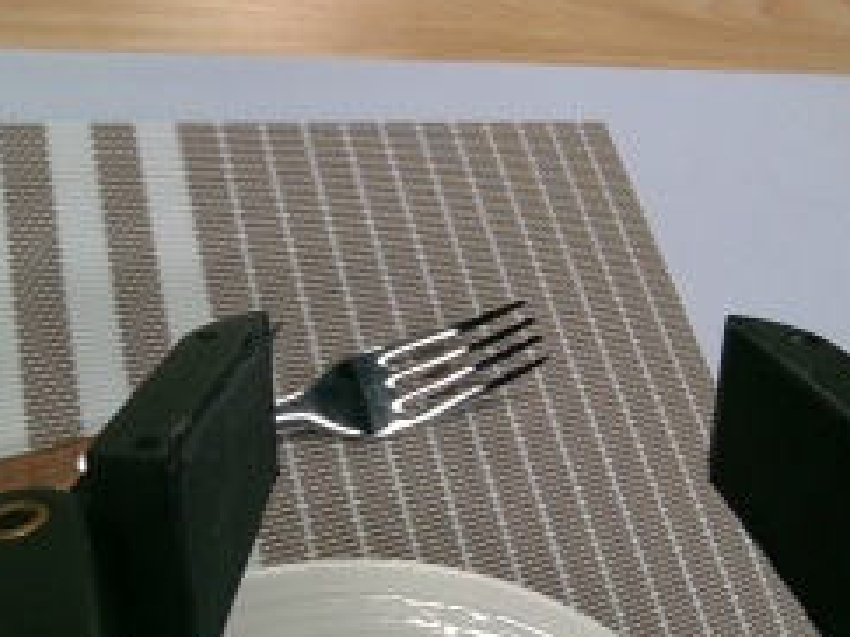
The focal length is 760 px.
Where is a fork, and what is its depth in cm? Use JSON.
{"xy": [390, 386], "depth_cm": 20.0}
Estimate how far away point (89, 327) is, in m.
0.18
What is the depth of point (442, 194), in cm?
23.6
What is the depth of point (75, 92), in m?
0.21
